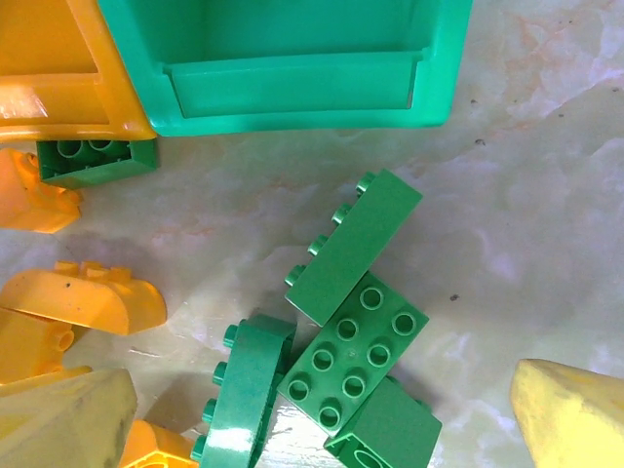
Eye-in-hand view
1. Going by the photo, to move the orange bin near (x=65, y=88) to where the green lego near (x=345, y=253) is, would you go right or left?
right
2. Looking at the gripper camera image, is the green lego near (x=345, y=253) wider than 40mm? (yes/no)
no
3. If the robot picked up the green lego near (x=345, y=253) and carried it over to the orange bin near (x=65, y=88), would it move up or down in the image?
up
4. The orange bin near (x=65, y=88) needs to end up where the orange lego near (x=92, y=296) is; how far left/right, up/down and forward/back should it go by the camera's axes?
right: 7mm, down: 85mm and forward: 7mm
